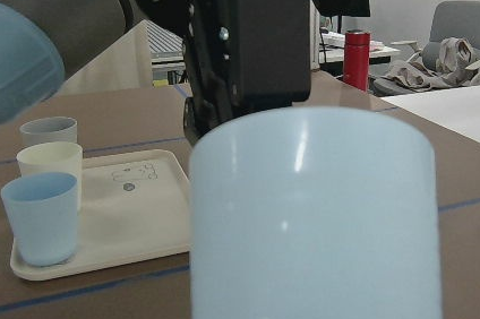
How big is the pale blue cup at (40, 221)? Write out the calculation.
Real span ≈ 10.1 cm
Endpoints: (38, 174), (43, 265)
Span in pixels = sqrt((43 - 38)^2 + (265 - 174)^2) = 91 px
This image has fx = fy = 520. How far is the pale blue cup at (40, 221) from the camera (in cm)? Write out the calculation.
Depth = focal length * real span / span in pixels = 520 * 10.1 / 91 = 57.7 cm
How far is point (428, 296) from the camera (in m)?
0.140
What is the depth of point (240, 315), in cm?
13.4
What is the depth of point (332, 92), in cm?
124.1
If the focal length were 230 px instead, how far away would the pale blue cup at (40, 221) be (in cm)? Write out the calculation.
Depth = focal length * real span / span in pixels = 230 * 10.1 / 91 = 25.5 cm
